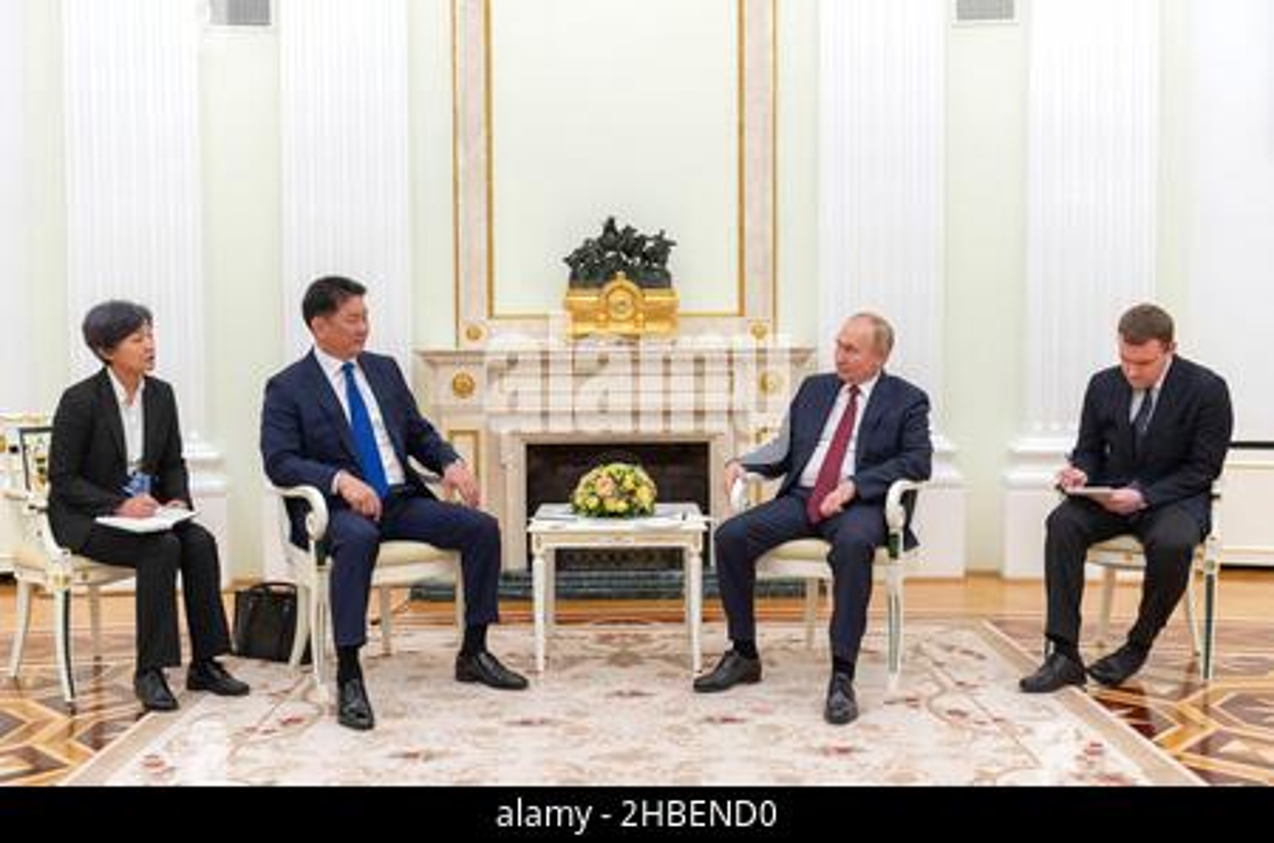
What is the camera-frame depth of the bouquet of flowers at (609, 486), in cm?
523.8
